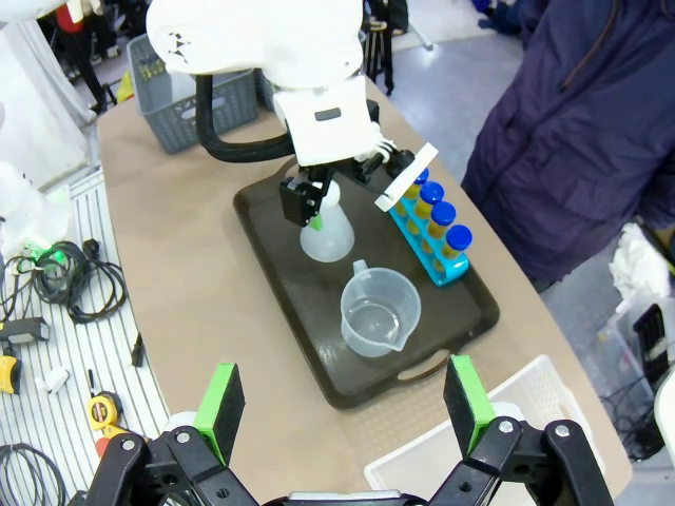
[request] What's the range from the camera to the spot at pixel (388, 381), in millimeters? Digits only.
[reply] 509
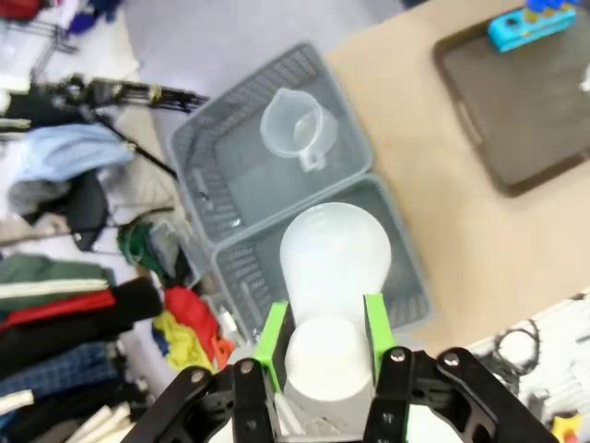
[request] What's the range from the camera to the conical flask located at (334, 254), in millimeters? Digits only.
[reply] 192
